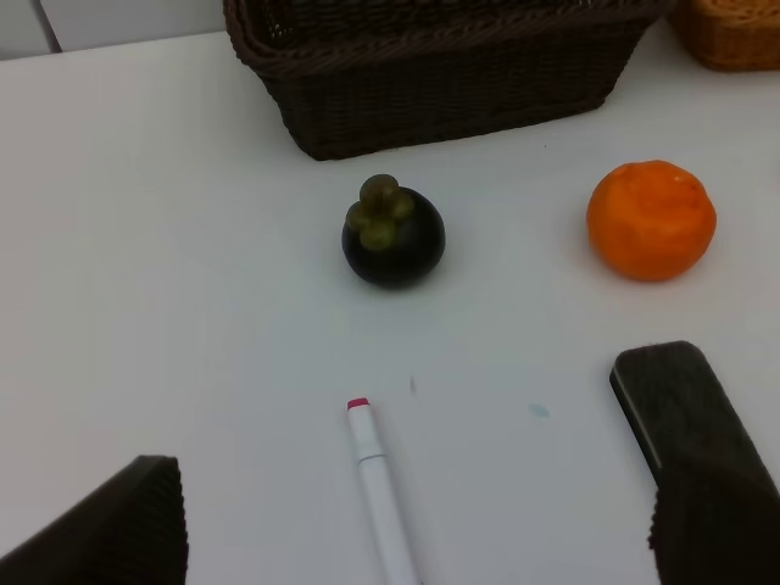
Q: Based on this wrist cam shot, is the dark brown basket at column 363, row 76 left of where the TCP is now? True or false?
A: true
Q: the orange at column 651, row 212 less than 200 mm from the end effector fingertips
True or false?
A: false
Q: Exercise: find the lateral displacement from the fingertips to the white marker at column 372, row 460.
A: left 14 mm
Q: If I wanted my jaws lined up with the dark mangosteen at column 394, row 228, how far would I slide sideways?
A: left 3 mm
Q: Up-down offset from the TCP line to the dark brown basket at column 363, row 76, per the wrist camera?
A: up 23 mm
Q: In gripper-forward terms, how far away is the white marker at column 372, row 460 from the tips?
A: 205 mm
